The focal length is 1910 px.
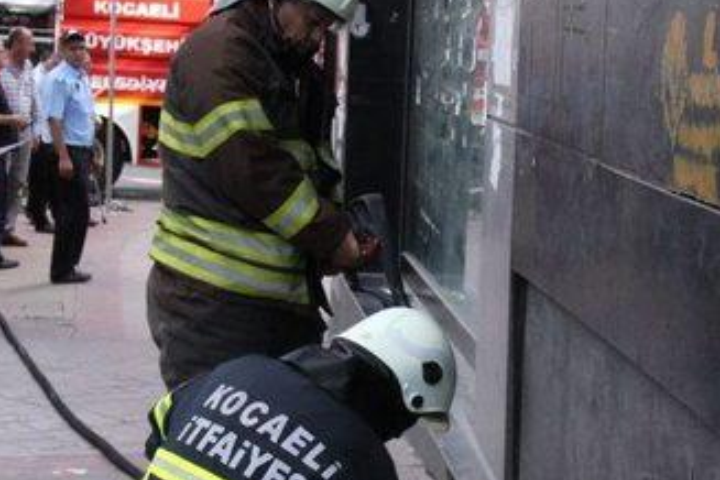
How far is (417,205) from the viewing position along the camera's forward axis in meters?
9.53

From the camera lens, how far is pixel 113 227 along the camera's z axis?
1875 centimetres

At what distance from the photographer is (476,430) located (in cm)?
674

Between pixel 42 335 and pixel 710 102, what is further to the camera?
pixel 42 335

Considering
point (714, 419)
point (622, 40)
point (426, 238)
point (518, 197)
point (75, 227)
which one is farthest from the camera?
point (75, 227)

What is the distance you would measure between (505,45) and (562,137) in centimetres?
108

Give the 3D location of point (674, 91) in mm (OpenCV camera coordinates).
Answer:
(699, -330, 4247)

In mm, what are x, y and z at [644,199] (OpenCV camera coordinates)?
(664, -95, 4461)

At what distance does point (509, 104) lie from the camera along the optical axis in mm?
6200

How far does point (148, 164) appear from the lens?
23.5 meters

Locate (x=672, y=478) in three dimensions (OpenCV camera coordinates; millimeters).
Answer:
(712, 544, 4322)

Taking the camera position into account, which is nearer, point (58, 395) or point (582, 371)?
point (582, 371)

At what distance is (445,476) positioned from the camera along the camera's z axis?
7.26m

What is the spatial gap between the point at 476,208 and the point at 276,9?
7.42ft

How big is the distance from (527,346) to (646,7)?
5.48ft

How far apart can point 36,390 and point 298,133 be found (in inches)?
183

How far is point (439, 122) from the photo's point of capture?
8745 mm

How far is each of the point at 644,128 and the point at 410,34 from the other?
5390 millimetres

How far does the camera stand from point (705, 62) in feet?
13.2

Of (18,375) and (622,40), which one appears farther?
(18,375)

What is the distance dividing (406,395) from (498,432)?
205cm

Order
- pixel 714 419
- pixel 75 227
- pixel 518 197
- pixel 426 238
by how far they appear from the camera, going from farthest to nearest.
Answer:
pixel 75 227
pixel 426 238
pixel 518 197
pixel 714 419

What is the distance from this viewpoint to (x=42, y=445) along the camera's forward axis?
8.15 meters
